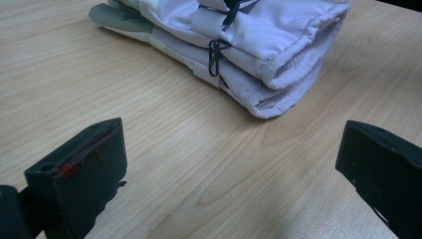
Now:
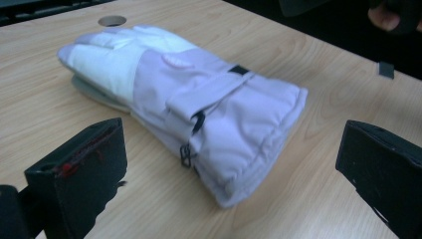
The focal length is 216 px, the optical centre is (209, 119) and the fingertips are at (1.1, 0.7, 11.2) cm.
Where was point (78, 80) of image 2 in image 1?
[98, 7]
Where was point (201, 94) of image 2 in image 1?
out of view
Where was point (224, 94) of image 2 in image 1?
out of view
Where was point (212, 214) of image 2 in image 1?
[240, 130]
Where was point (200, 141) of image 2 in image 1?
[232, 33]
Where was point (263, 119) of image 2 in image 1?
[305, 10]
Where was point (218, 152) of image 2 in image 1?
[255, 33]
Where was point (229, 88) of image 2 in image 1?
out of view
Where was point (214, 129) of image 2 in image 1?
[249, 18]
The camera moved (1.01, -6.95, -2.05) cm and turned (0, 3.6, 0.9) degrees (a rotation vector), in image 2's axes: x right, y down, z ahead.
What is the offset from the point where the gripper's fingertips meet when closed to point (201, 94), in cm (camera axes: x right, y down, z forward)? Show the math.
Same point in image 1: out of view, so can't triangulate
Depth ~ 16.5 cm
Right of the camera = (x - centre x) * depth / focal length = (201 - 209) * 16.5 / 216 = -0.6 cm
Down from the camera = (y - centre y) * depth / focal length = (94 - 119) * 16.5 / 216 = -1.9 cm
From the fingertips = (right, down, depth) - fingertips = (-0.6, -1.9, 16.5) - (1.1, 0.7, 11.2) = (-1.7, -2.6, 5.3) cm
Between the fingers? no
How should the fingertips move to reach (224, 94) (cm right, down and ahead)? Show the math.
Same point in image 1: out of view, so can't triangulate
Depth ~ 16.5 cm
Right of the camera = (x - centre x) * depth / focal length = (224 - 209) * 16.5 / 216 = 1.1 cm
Down from the camera = (y - centre y) * depth / focal length = (94 - 119) * 16.5 / 216 = -1.9 cm
From the fingertips = (right, down, depth) - fingertips = (1.1, -1.9, 16.5) - (1.1, 0.7, 11.2) = (0.0, -2.6, 5.3) cm
Between the fingers? no
